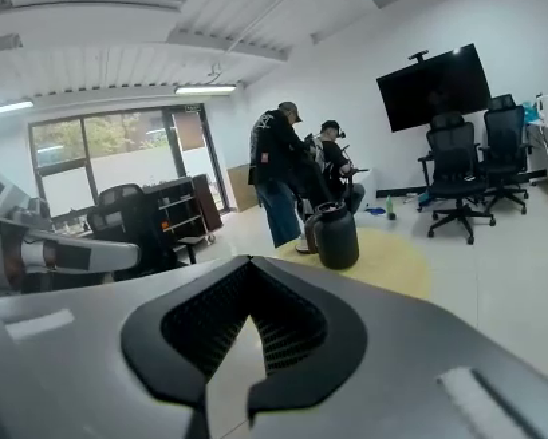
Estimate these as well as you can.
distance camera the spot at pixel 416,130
229 centimeters

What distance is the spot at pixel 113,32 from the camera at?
95 centimeters

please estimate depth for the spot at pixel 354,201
215 centimeters

